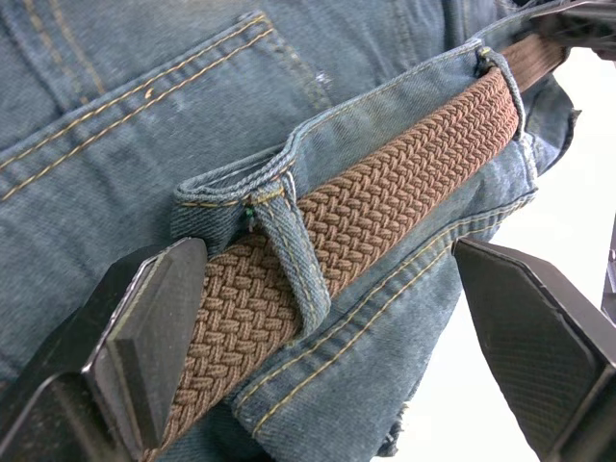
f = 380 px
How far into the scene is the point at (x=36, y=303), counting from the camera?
That's 8.6 centimeters.
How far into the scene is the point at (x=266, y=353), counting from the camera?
That's 9.9 centimeters.
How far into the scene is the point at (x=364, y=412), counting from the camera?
That's 12.3 centimeters.
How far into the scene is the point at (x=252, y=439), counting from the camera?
That's 10.6 centimeters.
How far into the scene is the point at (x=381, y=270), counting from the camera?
That's 14.5 centimeters.
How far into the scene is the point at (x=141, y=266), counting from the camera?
That's 6.9 centimeters.
